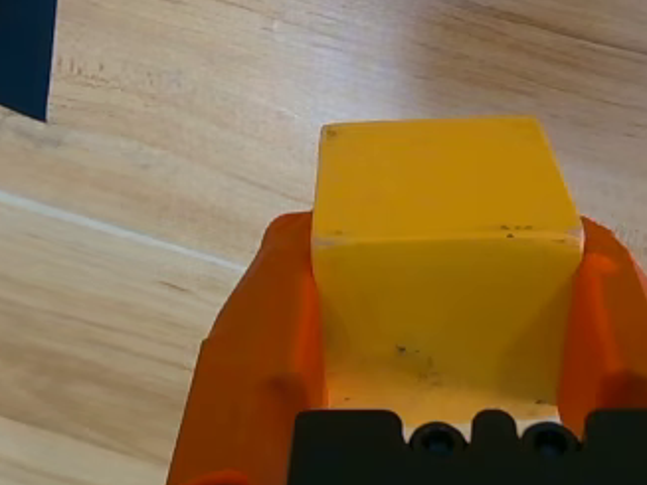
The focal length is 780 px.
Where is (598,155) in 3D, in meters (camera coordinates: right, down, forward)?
(0.075, -0.024, 0.205)

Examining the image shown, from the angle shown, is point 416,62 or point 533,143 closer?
point 533,143

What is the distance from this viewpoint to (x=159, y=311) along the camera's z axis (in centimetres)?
26.1

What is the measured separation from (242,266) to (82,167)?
57mm

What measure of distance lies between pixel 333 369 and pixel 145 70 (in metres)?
0.124

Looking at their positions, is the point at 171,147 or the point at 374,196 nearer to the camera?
the point at 374,196

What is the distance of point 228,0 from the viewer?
20.9 cm

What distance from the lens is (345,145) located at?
141 millimetres

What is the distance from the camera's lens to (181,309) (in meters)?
0.259

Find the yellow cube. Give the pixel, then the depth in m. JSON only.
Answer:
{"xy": [446, 242], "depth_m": 0.118}

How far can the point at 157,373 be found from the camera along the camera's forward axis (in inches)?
10.74

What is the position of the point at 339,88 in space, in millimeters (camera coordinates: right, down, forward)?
(5, -43, 213)

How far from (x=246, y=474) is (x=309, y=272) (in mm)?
40

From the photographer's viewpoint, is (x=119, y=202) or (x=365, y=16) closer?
(x=365, y=16)

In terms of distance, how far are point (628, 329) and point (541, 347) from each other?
0.025m

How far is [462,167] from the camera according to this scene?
13.2 cm

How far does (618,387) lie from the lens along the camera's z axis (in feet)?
0.324

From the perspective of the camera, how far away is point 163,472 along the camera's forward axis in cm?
29.4
